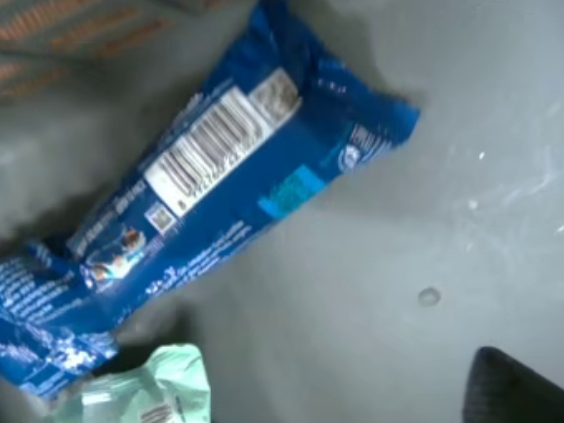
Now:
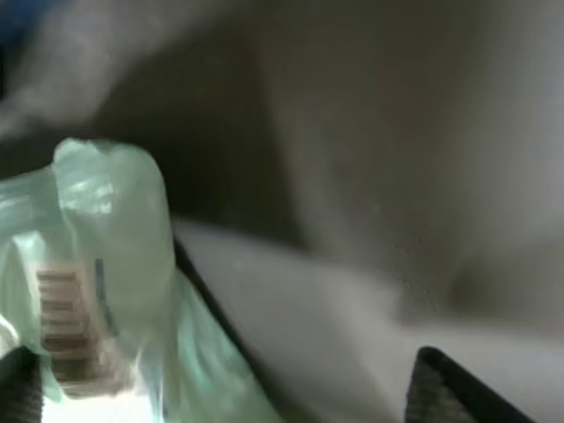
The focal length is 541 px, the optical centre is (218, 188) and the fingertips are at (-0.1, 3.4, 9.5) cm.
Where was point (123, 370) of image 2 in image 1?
out of view
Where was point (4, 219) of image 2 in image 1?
[123, 390]
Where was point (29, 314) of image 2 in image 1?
out of view
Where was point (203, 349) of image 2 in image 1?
out of view
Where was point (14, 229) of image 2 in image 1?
[130, 393]
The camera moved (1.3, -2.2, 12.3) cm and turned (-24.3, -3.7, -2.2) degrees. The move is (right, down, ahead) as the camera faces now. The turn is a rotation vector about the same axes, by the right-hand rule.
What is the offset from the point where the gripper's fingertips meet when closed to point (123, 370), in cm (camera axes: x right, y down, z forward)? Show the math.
Match in image 1: out of view, so can't triangulate
Depth ~ 8.5 cm
Right of the camera = (x - centre x) * depth / focal length = (123 - 218) * 8.5 / 541 = -1.5 cm
Down from the camera = (y - centre y) * depth / focal length = (370 - 188) * 8.5 / 541 = 2.9 cm
From the fingertips = (right, down, depth) - fingertips = (-1.5, 2.9, 8.5) - (-0.1, 3.4, 9.5) = (-1.4, -0.5, -1.0) cm
Between the fingers? yes
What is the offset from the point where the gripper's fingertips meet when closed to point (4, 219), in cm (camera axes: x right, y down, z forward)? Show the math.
Match in image 1: (123, 390)
Lens distortion: small
With the camera's turn undone = (123, 390) rotated by (24.3, 3.7, 2.2) degrees = (161, 148)
Disparity in x = 161 - 4 = 157 px
Pixels from centre = 161 - 218 = -57 px
Depth = (focal length * move right - pixels from centre * move ahead) / disparity = (541 * 1.3 - (-57) * 12.3) / 157 = (703.3 - (-701.1)) / 157 = 1404.4 / 157 = 8.9 cm
Right of the camera = (x - centre x) * depth / focal length = (4 - 218) * 8.9 / 541 = -3.5 cm
Down from the camera = (y - centre y) * depth / focal length = (219 - 188) * 8.9 / 541 = 0.5 cm
From the fingertips = (right, down, depth) - fingertips = (-3.5, 0.5, 8.9) - (-0.1, 3.4, 9.5) = (-3.4, -2.9, -0.6) cm
Between the fingers? no
